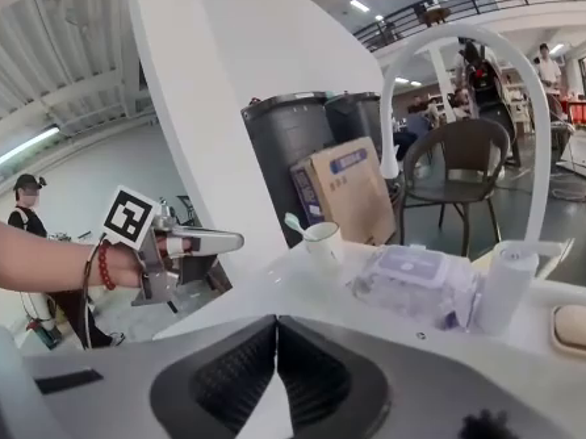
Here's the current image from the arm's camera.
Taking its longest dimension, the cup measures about 107mm.
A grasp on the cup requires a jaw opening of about 74mm.
